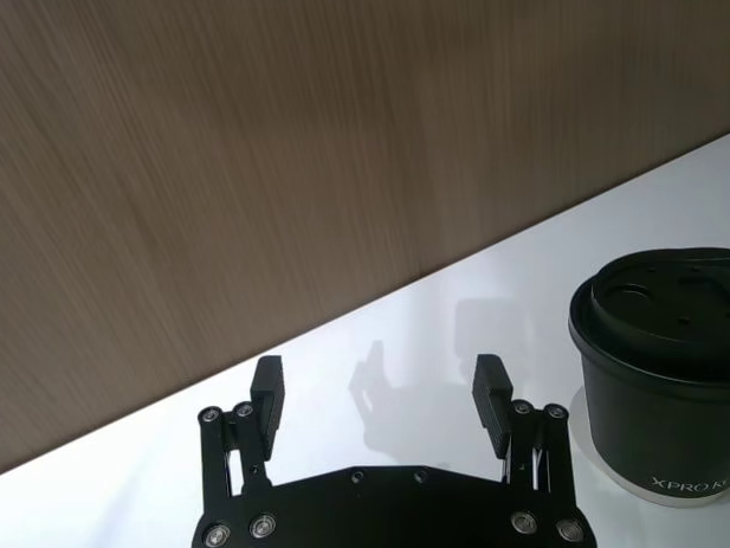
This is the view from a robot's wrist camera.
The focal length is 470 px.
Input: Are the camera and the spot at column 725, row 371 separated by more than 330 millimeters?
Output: nope
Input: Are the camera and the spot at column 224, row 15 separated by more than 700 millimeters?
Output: nope
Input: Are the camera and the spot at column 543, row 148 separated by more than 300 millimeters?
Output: yep
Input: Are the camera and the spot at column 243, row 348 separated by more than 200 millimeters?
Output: yep
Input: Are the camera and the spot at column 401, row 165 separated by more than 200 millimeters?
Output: yep
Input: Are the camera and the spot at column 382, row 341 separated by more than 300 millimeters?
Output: yep
